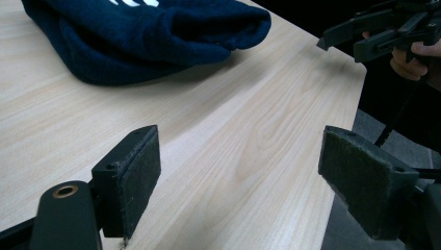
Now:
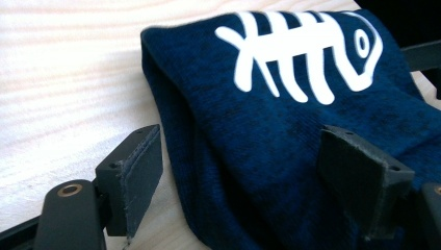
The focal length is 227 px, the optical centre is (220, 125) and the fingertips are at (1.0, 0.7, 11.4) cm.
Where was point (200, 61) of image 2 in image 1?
out of view
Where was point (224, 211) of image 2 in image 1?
[88, 52]
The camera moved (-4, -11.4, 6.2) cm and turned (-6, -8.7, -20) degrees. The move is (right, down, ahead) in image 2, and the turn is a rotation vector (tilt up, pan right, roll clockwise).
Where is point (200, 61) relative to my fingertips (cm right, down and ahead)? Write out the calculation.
Same point in image 1: out of view, so can't triangulate
Depth ≈ 10.6 cm
Right of the camera = (x − centre x) × depth / focal length = (200 − 220) × 10.6 / 227 = -0.9 cm
Down from the camera = (y − centre y) × depth / focal length = (61 − 125) × 10.6 / 227 = -3.0 cm
Offset = (right, down, depth) − fingertips = (-0.9, -3.0, 10.6) − (1.0, 0.7, 11.4) = (-1.9, -3.7, -0.8) cm
Between the fingers? no
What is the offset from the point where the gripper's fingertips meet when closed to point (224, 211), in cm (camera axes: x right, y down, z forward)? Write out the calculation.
Same point in image 1: (88, 52)
Lens distortion: small
With the camera's turn undone = (88, 52) rotated by (6, 8.7, 20) degrees = (160, -4)
Shift in y = -4 − 211 = -215 px
Pixels from centre = -4 − 125 = -129 px
Depth = (focal length × move down − pixels from centre × move ahead) / shift = (227 × (-11.4) − (-129) × 6.2) / (-215) = (-2587.8 − (-799.8)) / (-215) = -1788 / (-215) = 8.3 cm
Right of the camera = (x − centre x) × depth / focal length = (224 − 220) × 8.3 / 227 = 0.1 cm
Down from the camera = (y − centre y) × depth / focal length = (211 − 125) × 8.3 / 227 = 3.1 cm
Offset = (right, down, depth) − fingertips = (0.1, 3.1, 8.3) − (1.0, 0.7, 11.4) = (-0.9, 2.4, -3.1) cm
Between the fingers? maybe
